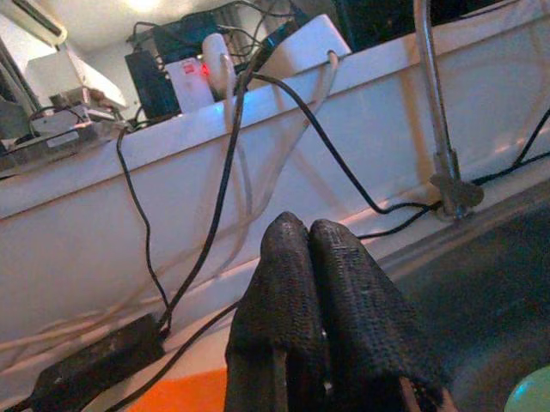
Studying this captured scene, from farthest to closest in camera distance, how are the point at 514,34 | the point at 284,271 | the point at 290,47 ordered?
the point at 514,34
the point at 290,47
the point at 284,271

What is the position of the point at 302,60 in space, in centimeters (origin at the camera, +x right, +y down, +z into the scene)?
(2.7, -16.1, 37.3)

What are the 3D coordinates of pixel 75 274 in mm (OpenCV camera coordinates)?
(-231, 75, 394)

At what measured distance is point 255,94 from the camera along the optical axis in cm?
38.5

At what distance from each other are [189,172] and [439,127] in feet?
1.003

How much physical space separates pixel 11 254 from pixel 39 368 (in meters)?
0.140

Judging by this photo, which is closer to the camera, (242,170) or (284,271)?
(284,271)

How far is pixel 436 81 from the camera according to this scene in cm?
40.1

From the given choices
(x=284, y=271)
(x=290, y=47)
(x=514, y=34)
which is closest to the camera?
(x=284, y=271)

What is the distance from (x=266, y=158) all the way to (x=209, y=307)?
19.9 cm

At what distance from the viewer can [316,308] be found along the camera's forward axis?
0.208ft

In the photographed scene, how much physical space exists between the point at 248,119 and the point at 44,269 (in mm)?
284

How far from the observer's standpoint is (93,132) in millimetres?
325

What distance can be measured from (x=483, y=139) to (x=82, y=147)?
516 mm

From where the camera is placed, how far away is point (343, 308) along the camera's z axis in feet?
0.205

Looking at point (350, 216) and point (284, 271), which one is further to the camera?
point (350, 216)

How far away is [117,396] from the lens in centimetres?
35.7

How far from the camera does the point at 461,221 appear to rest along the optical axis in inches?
17.67

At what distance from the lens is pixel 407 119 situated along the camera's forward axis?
447 millimetres

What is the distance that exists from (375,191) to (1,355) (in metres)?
0.492

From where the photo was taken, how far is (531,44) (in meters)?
0.473

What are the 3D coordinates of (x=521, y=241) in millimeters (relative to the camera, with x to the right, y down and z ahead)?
(299, 40, 421)
